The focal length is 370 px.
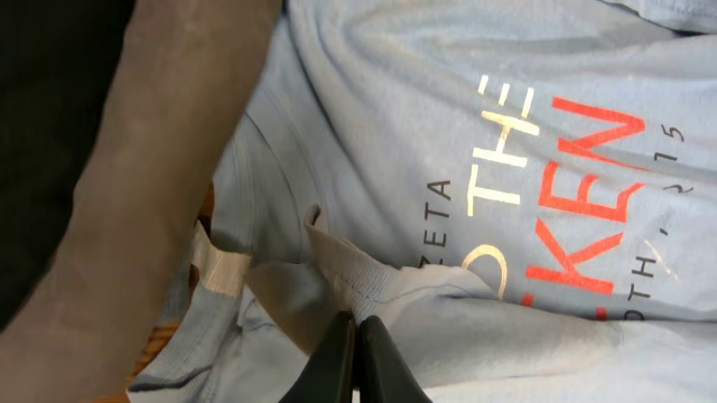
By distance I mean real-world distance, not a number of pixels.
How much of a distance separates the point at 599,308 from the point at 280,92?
23.4 centimetres

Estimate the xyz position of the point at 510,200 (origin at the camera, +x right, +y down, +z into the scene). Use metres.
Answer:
(0.090, -0.001, 0.216)

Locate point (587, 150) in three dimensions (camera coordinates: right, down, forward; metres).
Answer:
(0.136, -0.031, 0.215)

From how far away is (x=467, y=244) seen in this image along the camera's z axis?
0.218 metres

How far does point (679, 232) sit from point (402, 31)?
0.209 m

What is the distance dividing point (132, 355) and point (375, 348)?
0.162 meters

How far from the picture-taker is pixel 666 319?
0.749ft

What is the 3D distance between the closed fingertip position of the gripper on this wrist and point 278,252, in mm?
127

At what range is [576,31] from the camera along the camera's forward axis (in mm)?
207

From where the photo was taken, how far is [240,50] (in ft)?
0.509

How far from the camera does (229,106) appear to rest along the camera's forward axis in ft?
0.524

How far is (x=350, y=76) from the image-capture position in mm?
205

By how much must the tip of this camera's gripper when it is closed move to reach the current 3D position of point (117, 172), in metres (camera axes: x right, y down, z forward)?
(-0.098, -0.046, 0.052)

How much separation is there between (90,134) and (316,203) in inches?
4.35

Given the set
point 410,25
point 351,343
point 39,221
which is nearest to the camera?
point 351,343

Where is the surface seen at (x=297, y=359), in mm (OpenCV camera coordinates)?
(-36, 93, 214)

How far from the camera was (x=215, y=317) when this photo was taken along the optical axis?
215 mm

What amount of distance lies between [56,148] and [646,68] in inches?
11.72

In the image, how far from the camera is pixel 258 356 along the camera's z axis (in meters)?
0.215

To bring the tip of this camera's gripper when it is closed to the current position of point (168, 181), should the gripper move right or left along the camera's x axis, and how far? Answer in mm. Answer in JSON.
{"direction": "left", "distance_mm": 80}

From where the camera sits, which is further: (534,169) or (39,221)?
(534,169)

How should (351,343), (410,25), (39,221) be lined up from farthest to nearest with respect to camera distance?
(410,25), (39,221), (351,343)

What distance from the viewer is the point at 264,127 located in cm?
20.6

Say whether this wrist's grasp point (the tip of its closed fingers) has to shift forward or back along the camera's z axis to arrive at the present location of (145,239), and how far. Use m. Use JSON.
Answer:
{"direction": "forward", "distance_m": 0.061}

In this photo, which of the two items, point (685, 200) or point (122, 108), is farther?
point (685, 200)

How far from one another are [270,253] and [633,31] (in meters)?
0.248
